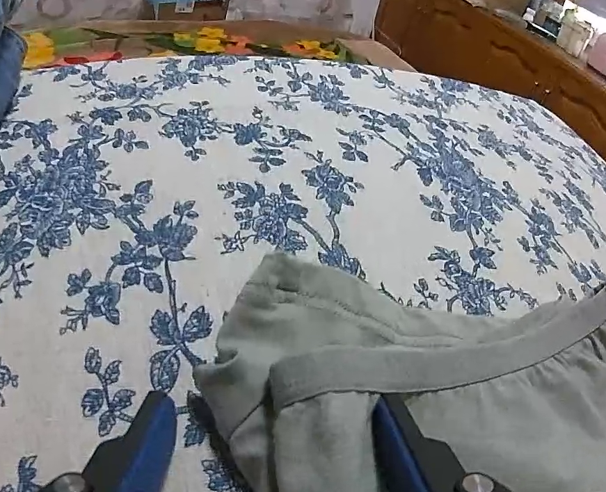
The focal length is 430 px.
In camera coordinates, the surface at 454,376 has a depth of 5.2 inches.
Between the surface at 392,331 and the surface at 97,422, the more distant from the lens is the surface at 392,331.
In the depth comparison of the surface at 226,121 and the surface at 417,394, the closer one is the surface at 417,394.
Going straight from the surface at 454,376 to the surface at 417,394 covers 0.7 inches.
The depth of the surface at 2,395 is 4.2 inches.
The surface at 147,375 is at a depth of 4.9 inches.
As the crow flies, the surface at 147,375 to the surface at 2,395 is 2.0 inches.
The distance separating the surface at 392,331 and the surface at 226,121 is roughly 6.5 inches.
